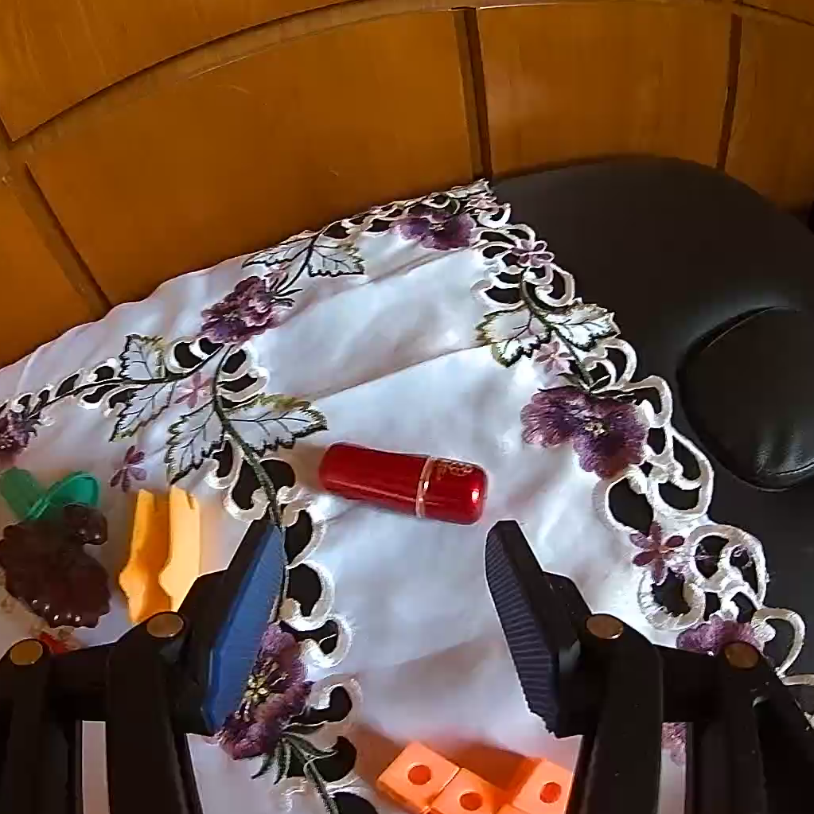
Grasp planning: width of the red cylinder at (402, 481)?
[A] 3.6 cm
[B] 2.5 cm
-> [B]
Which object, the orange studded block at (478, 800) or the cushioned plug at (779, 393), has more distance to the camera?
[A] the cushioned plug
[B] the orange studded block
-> [A]
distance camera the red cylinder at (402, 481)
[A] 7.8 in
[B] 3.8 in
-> [A]
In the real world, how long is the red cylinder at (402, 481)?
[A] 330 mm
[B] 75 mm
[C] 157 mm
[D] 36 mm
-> [B]
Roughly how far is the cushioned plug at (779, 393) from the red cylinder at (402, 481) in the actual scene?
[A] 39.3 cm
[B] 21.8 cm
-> [B]
